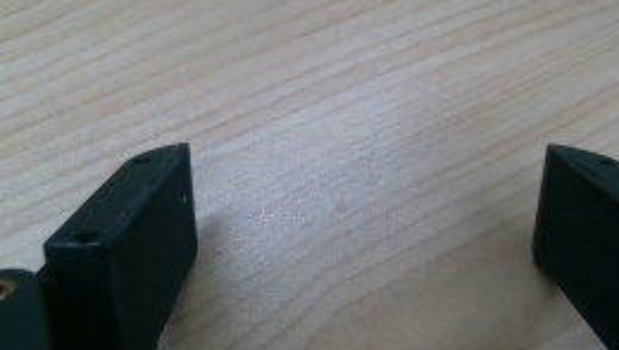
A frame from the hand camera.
(1) depth from camera for the pale wooden tabletop at pixel (310, 44)
(Unit: inches) Just the number.
Solution: 6.4
(2) Any idea how far point (327, 129) is from the pale wooden tabletop at pixel (310, 44) (inches)? Just the number.
Solution: 1.3
(3) What distance separates point (186, 39) from point (151, 41) (inches)? Just the number.
Solution: 0.4
(4) From the camera's point of view, is point (327, 129) more than 14 inches away?
Solution: no
